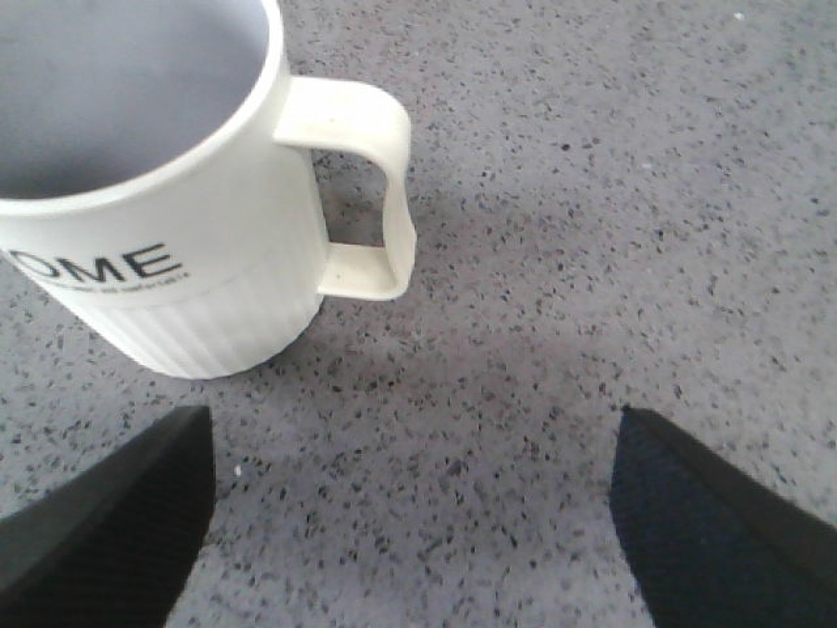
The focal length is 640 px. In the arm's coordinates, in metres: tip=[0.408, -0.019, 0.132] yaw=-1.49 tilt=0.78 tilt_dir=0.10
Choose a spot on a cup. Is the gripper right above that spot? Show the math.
Cup: at (171, 249)
Spot straight below the gripper: (436, 517)
Gap right in the picture ≈ -0.052 m
Gap up in the picture ≈ 0.046 m
Picture right, in the arm's axes = (cos(yaw), sin(yaw)) = (cos(-1.49), sin(-1.49)) = (0.081, -0.997)
Picture up, in the arm's axes = (-sin(yaw), cos(yaw)) = (0.997, 0.081)
Move = gap right × picture right + gap up × picture up = -0.052 × (0.081, -0.997) + 0.046 × (0.997, 0.081) = (0.042, 0.056) m
New position = tip + move = (0.408, -0.019) + (0.042, 0.056) = (0.450, 0.037) m
Length of the move = √(0.042² + 0.056²) = 0.070 m
Lined up (within 0.02 m)? 0.070 ≥ 0.02, so no
